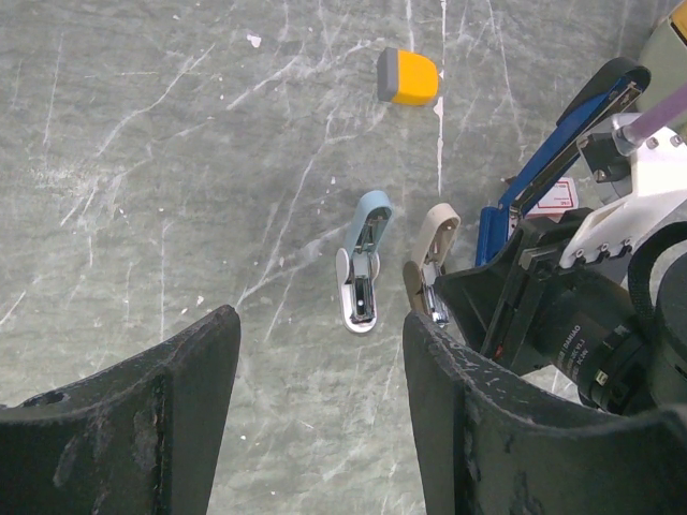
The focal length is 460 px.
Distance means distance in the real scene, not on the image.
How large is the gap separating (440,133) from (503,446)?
0.406 metres

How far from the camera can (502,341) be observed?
0.903ft

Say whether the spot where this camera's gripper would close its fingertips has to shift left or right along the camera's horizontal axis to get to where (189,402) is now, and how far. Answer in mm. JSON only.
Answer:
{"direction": "left", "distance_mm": 25}

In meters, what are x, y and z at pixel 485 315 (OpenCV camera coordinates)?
(0.093, 0.038, 0.304)

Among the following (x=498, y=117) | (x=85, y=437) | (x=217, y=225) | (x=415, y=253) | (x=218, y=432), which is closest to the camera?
(x=85, y=437)

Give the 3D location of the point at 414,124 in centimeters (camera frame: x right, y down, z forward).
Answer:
(6.5, -12.2, 42.7)

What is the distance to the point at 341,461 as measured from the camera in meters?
0.345

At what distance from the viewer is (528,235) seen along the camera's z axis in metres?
0.244

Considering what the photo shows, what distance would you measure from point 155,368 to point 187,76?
12.93 inches

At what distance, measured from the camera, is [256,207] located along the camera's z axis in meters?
0.361

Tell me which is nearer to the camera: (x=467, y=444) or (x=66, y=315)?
(x=467, y=444)

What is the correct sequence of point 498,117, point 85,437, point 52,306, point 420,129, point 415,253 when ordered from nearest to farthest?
point 85,437
point 52,306
point 415,253
point 420,129
point 498,117

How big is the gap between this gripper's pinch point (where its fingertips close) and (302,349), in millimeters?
210

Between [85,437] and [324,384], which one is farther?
[324,384]

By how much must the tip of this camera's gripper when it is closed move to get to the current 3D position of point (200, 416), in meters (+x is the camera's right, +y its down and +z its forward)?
(-0.026, 0.018, -0.043)

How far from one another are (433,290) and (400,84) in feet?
0.594

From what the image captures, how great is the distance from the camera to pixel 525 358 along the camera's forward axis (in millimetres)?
269

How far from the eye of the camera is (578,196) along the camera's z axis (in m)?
0.454

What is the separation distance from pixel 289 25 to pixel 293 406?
0.318 m

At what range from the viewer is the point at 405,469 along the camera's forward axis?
0.360 meters

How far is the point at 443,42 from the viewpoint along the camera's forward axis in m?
0.458

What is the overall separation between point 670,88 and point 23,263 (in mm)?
588

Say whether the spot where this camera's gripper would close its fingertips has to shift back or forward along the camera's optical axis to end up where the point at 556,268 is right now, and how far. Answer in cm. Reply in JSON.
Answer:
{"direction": "forward", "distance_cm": 8.7}

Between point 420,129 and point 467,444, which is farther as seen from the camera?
point 420,129

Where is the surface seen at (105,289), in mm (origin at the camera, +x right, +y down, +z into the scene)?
(-163, 22, 314)

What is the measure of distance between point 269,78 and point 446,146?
17.0 centimetres

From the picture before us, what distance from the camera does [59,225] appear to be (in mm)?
312
